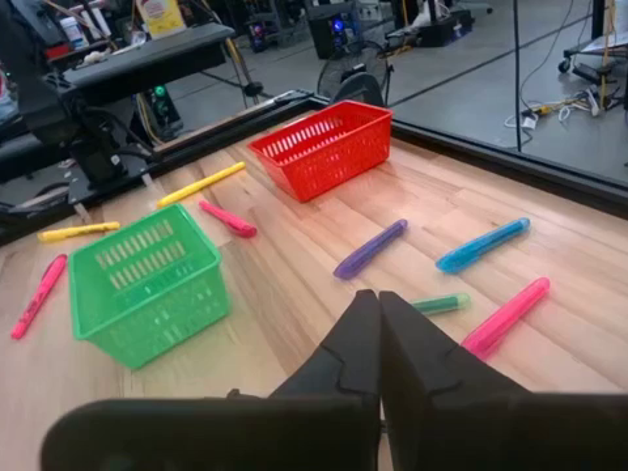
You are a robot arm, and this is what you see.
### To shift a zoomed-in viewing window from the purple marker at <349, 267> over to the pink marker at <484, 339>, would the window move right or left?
Right

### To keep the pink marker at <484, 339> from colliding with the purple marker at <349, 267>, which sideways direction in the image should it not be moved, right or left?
Left

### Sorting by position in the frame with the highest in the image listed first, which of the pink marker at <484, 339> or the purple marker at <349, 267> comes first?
The purple marker

